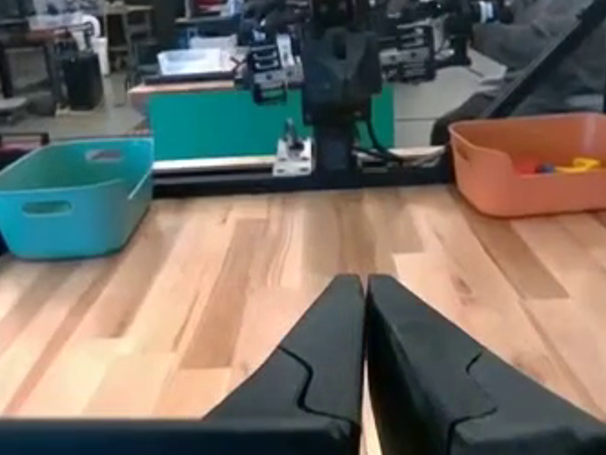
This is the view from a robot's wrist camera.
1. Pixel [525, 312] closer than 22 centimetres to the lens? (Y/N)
N.
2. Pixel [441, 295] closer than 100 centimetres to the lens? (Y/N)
Y.
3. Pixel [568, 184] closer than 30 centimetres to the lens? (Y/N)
N.
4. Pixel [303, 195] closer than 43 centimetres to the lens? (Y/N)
N.
